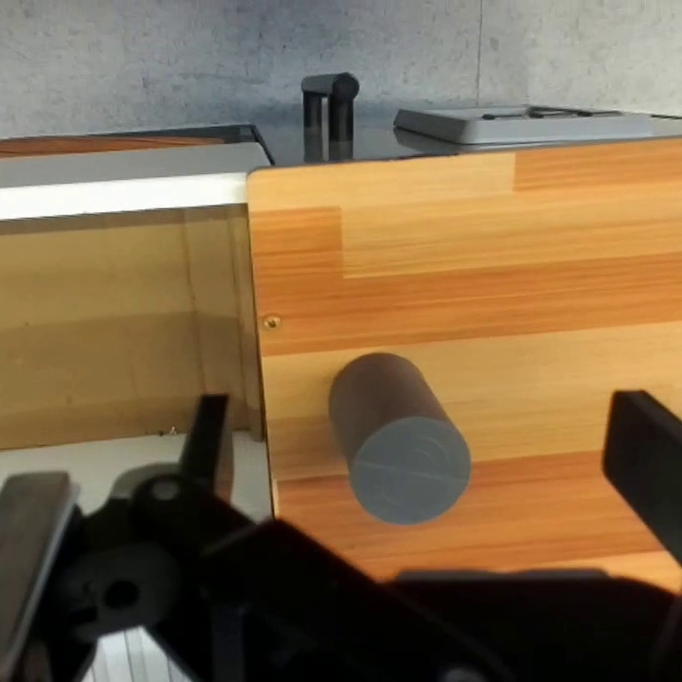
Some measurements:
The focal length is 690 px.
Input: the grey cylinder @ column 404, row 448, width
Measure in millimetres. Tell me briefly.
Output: The width across the grey cylinder @ column 404, row 448 works out to 39 mm.
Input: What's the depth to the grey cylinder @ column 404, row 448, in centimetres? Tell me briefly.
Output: From the lens, the grey cylinder @ column 404, row 448 is about 23.8 cm away.
